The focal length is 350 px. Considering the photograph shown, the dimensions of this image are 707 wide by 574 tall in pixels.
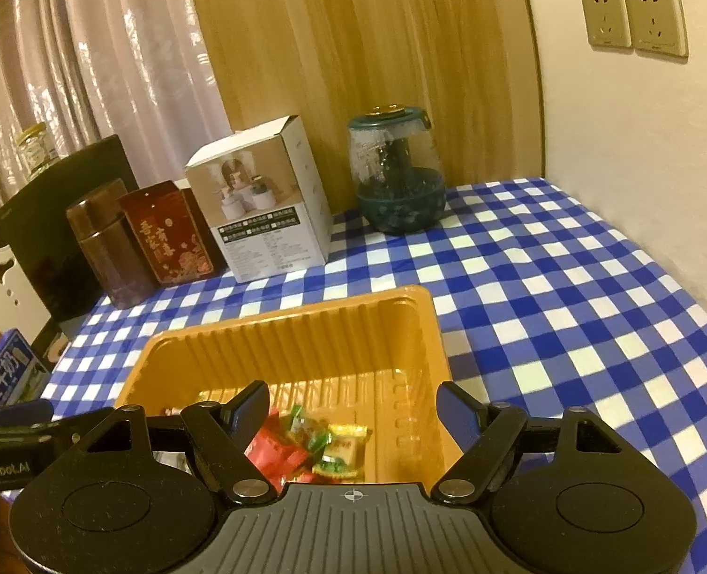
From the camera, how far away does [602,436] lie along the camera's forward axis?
65 mm

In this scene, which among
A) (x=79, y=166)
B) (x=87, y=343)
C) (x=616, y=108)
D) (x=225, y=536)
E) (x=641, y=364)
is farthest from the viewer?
(x=79, y=166)

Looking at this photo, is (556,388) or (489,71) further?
(489,71)

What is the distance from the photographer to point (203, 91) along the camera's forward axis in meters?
1.15

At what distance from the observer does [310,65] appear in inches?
17.21

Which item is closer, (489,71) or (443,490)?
(443,490)

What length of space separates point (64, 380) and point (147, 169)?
1.21m

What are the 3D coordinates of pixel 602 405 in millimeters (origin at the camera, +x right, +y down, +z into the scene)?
(193, 89, 211)

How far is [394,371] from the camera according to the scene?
0.957 ft

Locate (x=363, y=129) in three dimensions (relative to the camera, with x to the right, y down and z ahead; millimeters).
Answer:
(12, -195, 403)

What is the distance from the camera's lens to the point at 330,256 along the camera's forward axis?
474mm

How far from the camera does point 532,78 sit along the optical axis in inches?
17.83

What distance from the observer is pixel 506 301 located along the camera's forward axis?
12.98 inches

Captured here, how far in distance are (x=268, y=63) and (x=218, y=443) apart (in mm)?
520

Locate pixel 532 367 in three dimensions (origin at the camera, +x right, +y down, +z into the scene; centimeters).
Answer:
(15.0, 6.6, 26.1)

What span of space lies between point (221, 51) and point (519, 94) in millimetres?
473

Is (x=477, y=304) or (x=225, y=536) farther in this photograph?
(x=477, y=304)

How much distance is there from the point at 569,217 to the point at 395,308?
0.34 meters

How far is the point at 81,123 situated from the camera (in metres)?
1.03

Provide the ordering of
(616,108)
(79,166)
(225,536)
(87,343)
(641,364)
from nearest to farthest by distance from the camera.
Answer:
(225,536)
(641,364)
(616,108)
(87,343)
(79,166)

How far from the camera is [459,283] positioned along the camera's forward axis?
370 millimetres

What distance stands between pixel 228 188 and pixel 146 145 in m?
1.20

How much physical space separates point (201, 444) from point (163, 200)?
45.4cm
